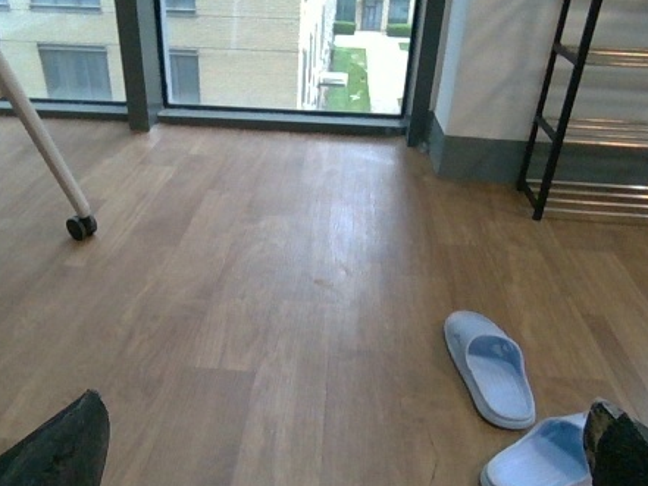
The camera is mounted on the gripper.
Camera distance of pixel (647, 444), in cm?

8

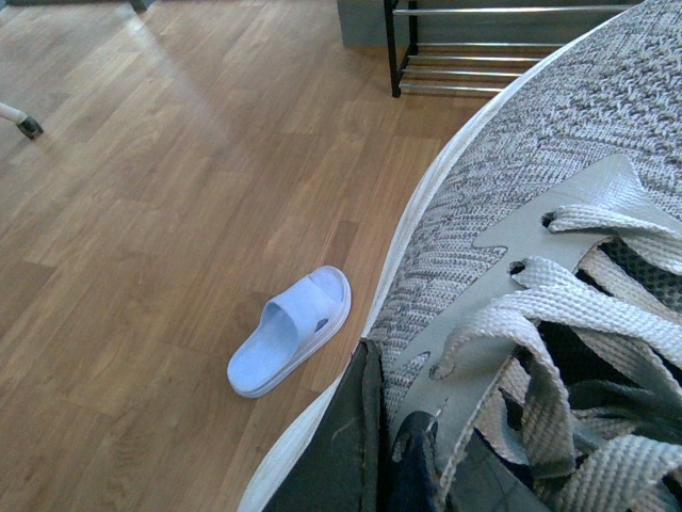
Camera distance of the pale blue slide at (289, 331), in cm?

62

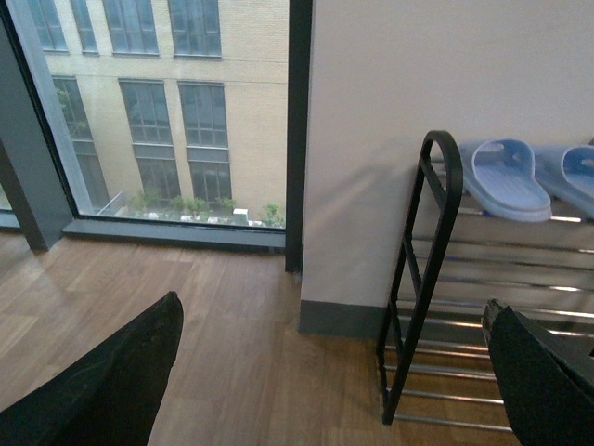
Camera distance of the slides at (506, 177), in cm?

51

